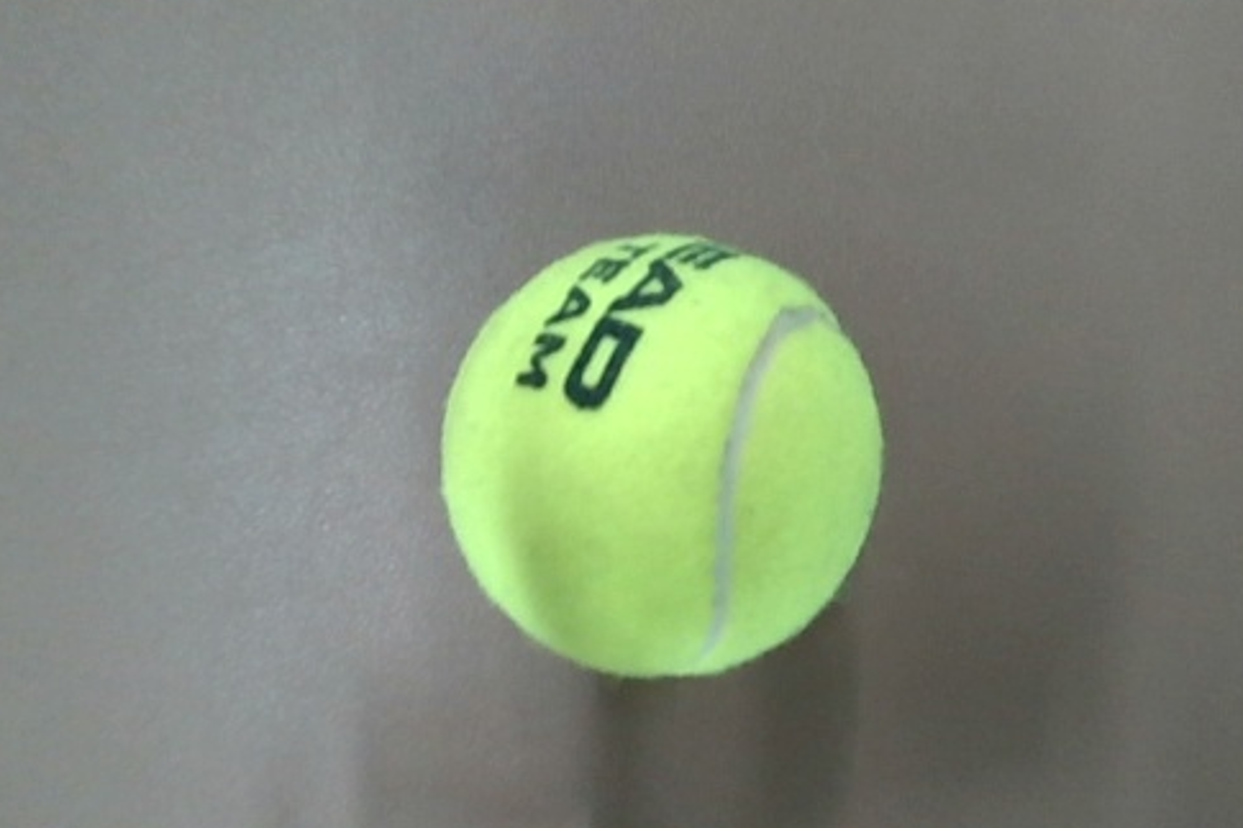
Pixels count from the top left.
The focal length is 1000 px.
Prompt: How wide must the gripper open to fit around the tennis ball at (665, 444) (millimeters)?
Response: roughly 61 mm

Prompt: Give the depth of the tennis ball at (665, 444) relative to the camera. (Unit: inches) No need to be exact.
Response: roughly 5 in

